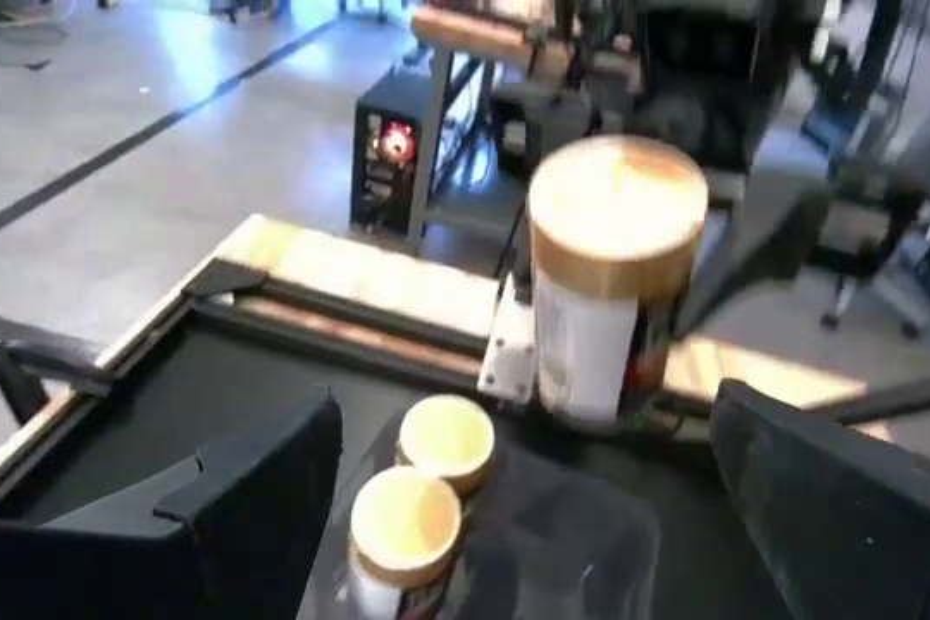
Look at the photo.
Q: Shifting the tan-lidded jar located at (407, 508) which way, left or right in the camera view, would widen the horizontal gap between it and the tan lid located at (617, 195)?
A: left
Q: If only the tan-lidded jar can be moved, which way, right or left, should it go in the camera image to line up with the gripper?
A: right
Q: If the image is revealed gradually from the bottom up, which of the tan lid or the tan-lidded jar appears last?
A: the tan lid
Q: Scanning upward from the bottom edge of the image, which of the tan lid or the tan-lidded jar do you hit first?
A: the tan-lidded jar
Q: Someone says the tan lid is farther from the camera than the tan-lidded jar. Are they right?
A: no
Q: Should the operator aim the camera further left or right to frame the tan lid in the middle?
A: right
